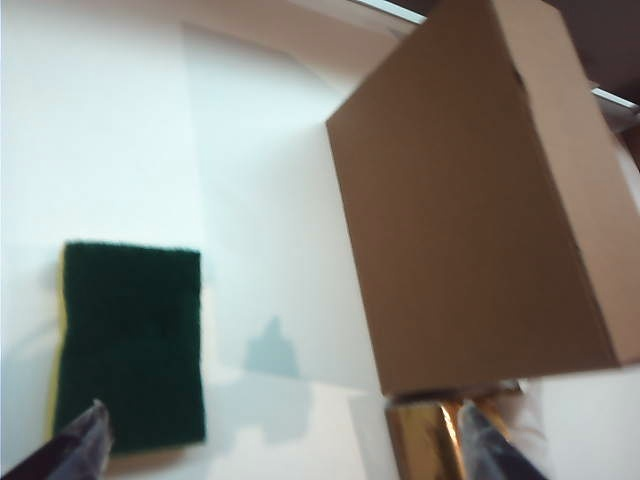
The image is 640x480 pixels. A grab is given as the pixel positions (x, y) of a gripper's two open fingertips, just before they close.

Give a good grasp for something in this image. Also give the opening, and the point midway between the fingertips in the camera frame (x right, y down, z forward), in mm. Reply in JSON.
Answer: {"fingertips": [[29, 353], [206, 345]], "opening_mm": 90, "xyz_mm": [-110, 59, 249]}

